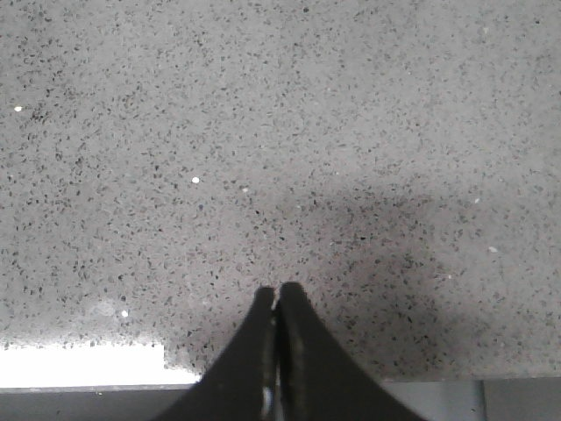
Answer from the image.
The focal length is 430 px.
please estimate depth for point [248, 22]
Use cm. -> 26.3 cm
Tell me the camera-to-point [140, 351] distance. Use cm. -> 21.9 cm
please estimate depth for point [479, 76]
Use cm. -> 26.6 cm
